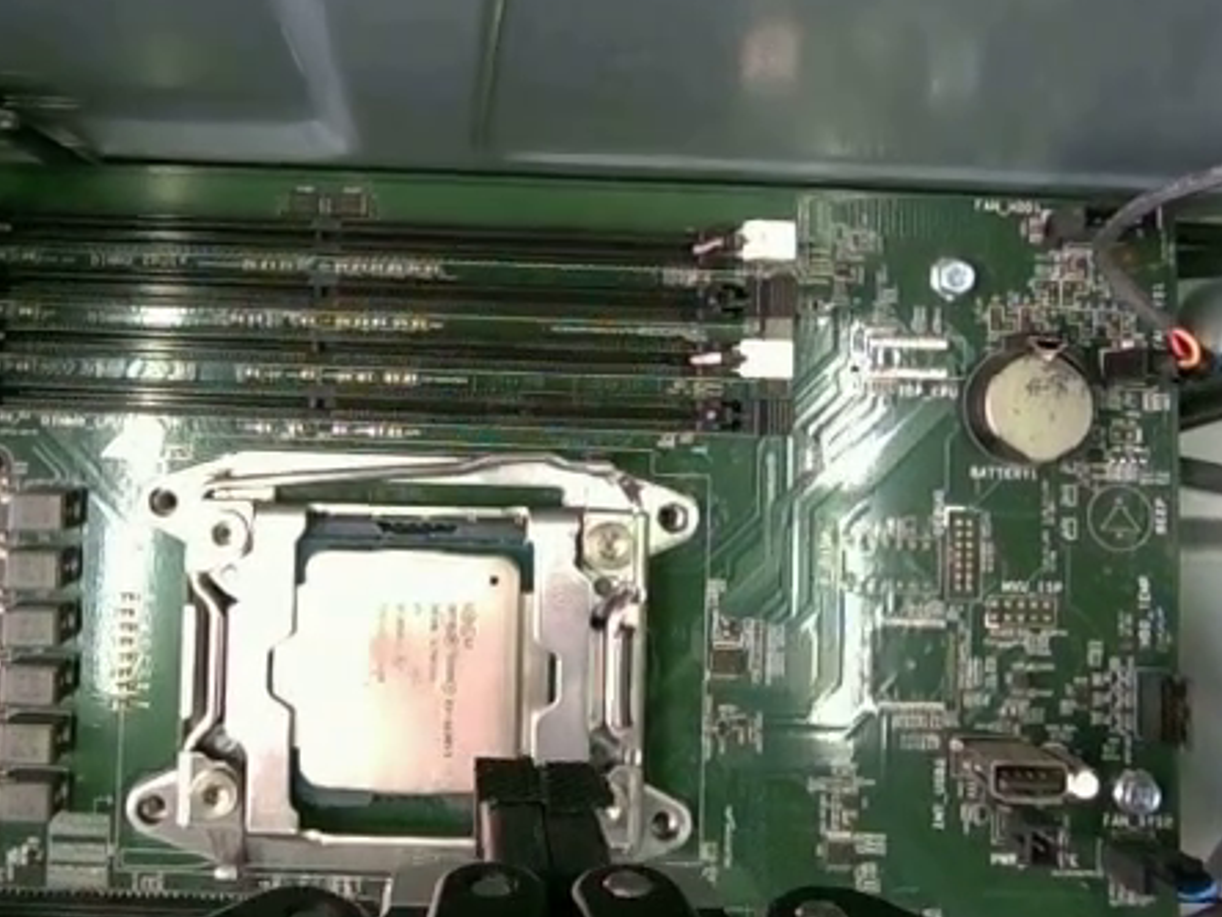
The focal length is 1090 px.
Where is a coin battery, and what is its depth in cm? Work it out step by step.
Position in the image: (1030, 400)
Edges: (980, 445), (1083, 362)
Span in pixels = sqrt((1083 - 980)**2 + (445 - 362)**2) = 132 px
Real span ~ 2.4 cm
Depth = focal length * real span / span in pixels = 1090 * 2.4 / 132 = 19.8 cm
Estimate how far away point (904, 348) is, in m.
0.204
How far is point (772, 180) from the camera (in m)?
0.205
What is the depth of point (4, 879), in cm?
19.7
